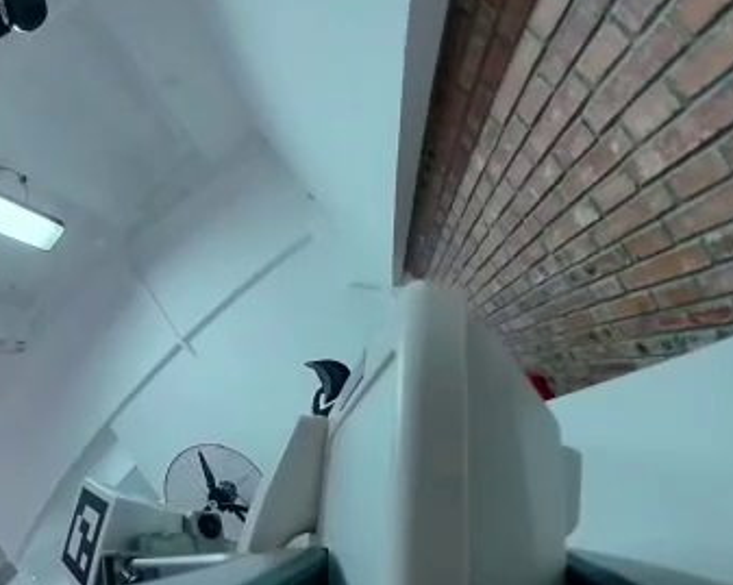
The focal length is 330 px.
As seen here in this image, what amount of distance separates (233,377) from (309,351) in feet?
1.93

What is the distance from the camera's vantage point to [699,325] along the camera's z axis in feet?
1.43

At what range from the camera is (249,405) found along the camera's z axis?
2.20 m

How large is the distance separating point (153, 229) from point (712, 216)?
10.509ft

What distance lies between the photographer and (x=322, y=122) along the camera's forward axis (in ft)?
4.31

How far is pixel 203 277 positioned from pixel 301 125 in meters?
1.41

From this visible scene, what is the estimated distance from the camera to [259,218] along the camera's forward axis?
8.349 ft

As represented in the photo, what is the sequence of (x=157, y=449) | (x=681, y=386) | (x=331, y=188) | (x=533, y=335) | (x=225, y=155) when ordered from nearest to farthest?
1. (x=681, y=386)
2. (x=533, y=335)
3. (x=331, y=188)
4. (x=157, y=449)
5. (x=225, y=155)

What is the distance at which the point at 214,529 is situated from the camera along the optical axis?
0.17m

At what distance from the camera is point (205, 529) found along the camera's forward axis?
0.17 m

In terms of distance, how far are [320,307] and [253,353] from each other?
1.877 feet

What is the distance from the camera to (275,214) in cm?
254.4

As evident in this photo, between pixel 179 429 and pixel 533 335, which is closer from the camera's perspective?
pixel 533 335

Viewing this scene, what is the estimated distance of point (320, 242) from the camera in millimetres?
2458

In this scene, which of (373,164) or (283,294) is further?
(283,294)

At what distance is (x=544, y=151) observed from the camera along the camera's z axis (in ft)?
2.08

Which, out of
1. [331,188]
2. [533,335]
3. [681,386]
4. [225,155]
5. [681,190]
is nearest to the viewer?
[681,386]

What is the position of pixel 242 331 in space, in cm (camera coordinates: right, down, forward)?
(-88.6, 25.0, 234.1)

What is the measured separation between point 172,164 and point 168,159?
60 millimetres

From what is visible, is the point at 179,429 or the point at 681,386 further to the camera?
the point at 179,429

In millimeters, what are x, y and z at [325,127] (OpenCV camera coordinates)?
(-172, -649, 1315)

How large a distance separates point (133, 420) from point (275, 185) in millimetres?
2081

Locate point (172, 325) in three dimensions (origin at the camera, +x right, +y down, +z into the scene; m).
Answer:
(-1.461, 0.180, 2.399)
